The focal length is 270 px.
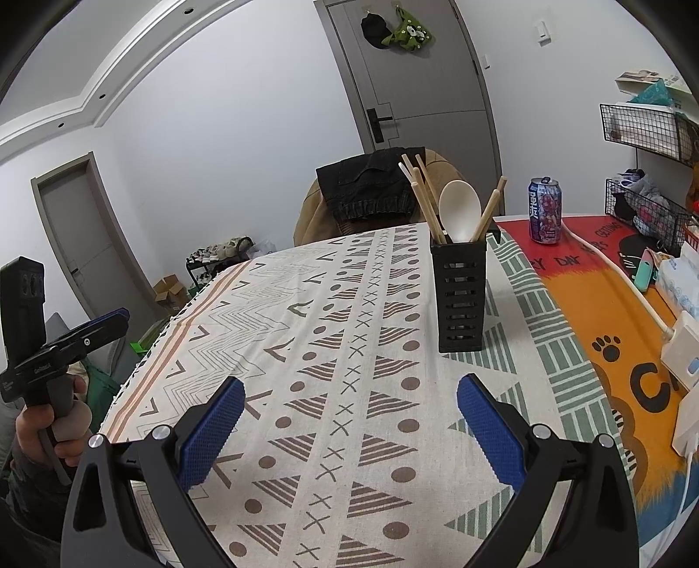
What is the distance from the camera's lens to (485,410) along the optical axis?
8.5cm

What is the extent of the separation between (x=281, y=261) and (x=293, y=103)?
1426 millimetres

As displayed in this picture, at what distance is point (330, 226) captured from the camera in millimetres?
734

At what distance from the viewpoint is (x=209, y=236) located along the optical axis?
6.671 ft

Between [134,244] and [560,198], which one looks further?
[134,244]

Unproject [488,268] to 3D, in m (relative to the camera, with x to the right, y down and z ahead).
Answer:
(0.205, -0.047, 0.358)

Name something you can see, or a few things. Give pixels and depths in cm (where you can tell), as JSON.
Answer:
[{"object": "white spoon", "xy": [458, 211], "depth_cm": 20.1}, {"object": "wire rack", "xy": [642, 127]}, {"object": "phone", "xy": [645, 269]}, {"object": "black slotted utensil holder", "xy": [459, 296], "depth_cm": 22.4}, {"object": "drink can", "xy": [544, 209], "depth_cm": 34.7}, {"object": "patterned tablecloth", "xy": [341, 349], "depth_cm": 31.5}]

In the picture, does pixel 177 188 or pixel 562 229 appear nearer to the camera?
pixel 562 229

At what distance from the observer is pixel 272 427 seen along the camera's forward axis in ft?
0.800

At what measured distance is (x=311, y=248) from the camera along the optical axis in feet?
2.024

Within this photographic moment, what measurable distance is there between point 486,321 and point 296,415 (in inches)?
9.20

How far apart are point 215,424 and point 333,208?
66.5 cm

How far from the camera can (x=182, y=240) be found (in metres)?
2.091

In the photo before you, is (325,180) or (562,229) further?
(325,180)

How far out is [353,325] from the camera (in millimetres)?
340

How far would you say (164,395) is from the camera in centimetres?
32.2

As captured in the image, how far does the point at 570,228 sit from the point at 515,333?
37.6 cm

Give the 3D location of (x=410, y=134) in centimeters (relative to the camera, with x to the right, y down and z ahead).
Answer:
(38.1, -104.1, 143.3)
